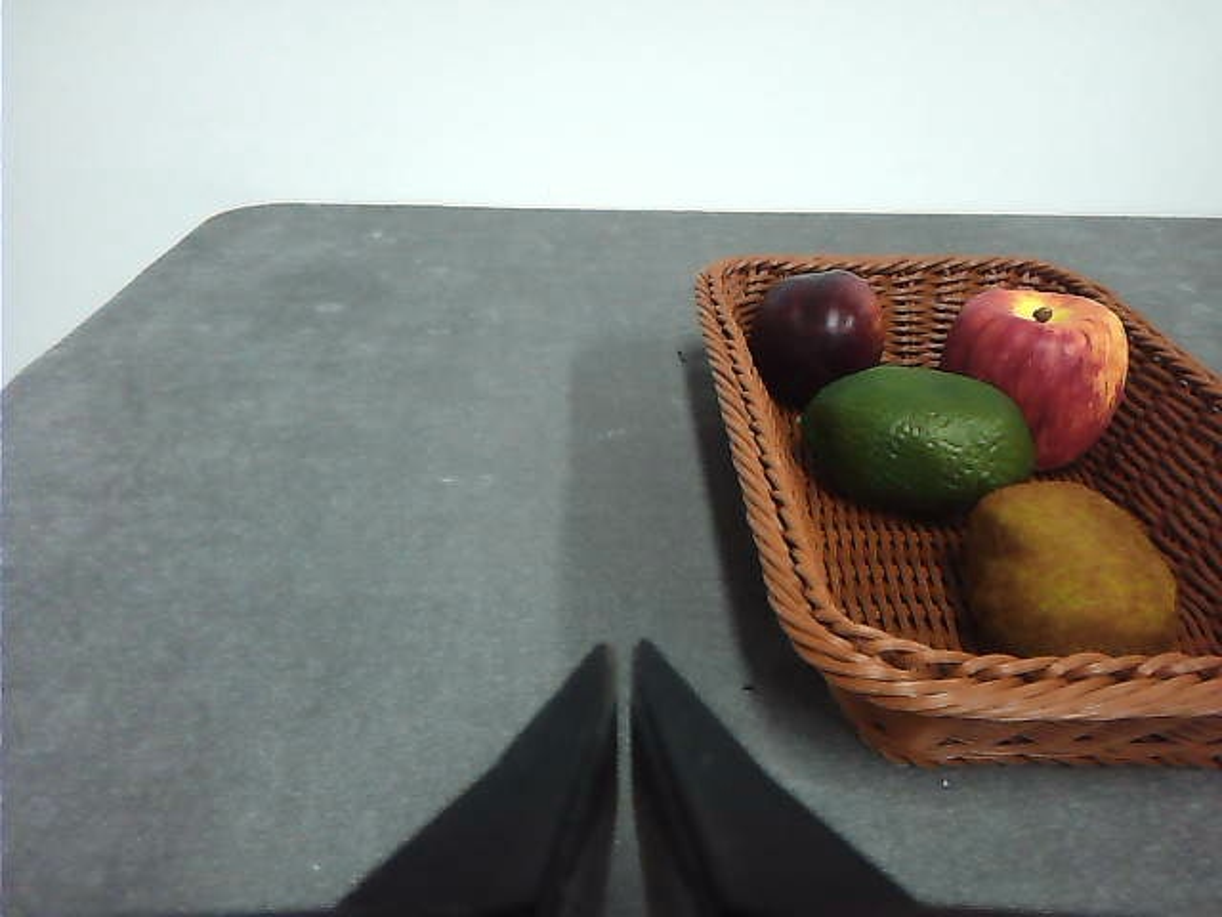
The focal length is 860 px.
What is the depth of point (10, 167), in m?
0.66
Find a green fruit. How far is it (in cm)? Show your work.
Position in the image: (905, 438)
Edge pixels: (912, 513), (923, 370)
Apparent size = √((923 - 912)² + (513 - 370)²) = 143 px
Real size ≈ 5.5 cm
Distance = focal length · real size / apparent size = 860 · 5.5 / 143 = 33.1 cm
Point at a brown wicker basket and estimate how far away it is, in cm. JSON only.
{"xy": [863, 583], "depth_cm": 30.8}
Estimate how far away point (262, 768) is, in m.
0.25
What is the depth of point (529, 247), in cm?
62.5
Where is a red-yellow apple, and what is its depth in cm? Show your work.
Position in the image: (1051, 348)
Edge pixels: (982, 293), (1108, 424)
Apparent size = √((1108 - 982)² + (424 - 293)²) = 182 px
Real size ≈ 7.1 cm
Distance = focal length · real size / apparent size = 860 · 7.1 / 182 = 33.5 cm
